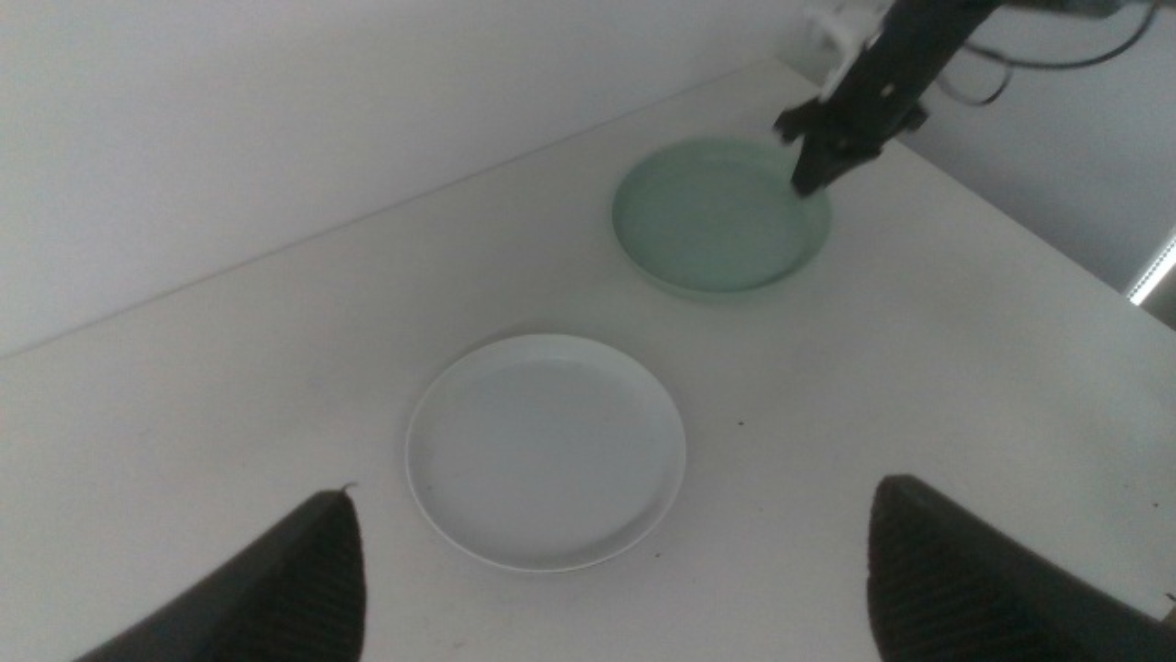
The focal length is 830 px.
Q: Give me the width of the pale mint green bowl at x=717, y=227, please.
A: It measures about 0.188m.
